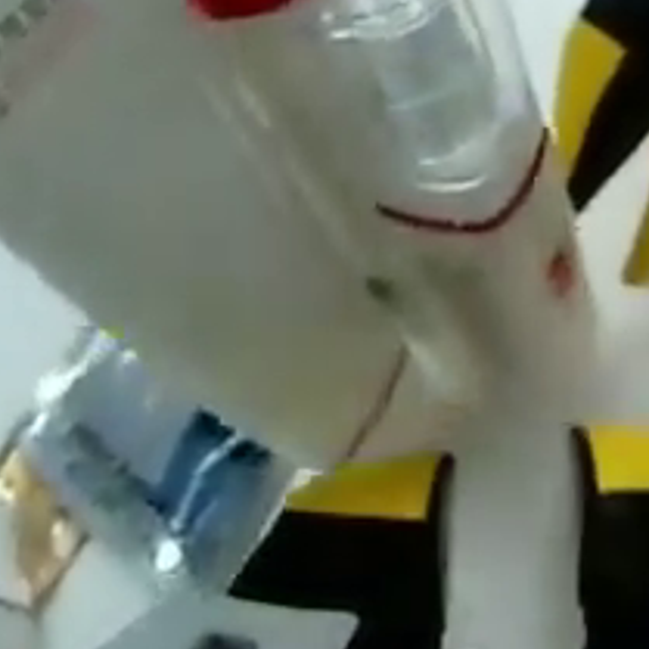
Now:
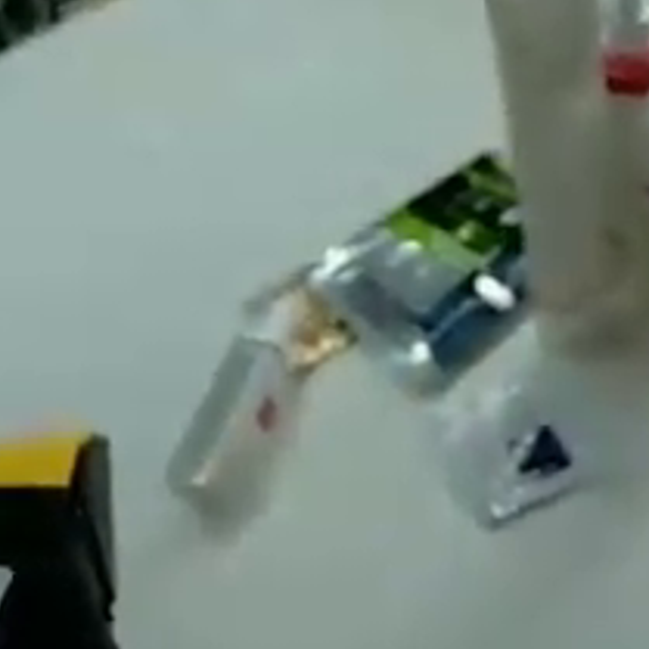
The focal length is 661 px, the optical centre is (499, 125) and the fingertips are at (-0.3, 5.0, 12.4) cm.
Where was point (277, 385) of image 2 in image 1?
[8, 639]
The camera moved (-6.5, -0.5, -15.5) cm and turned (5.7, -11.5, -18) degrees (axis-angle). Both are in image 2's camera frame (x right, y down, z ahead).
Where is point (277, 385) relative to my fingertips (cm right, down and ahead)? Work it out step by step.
Same point in image 1: (8, 639)
Lens distortion: too large to triangulate
Depth by eye ≈ 28.3 cm
Right of the camera ≈ -10.5 cm
Down from the camera ≈ 12.3 cm
Offset = (right, down, depth) − fingertips = (-10.5, 12.3, 28.3) − (-0.3, 5.0, 12.4) = (-10.2, 7.3, 15.9) cm
Would closing now pinch that exact spot? no
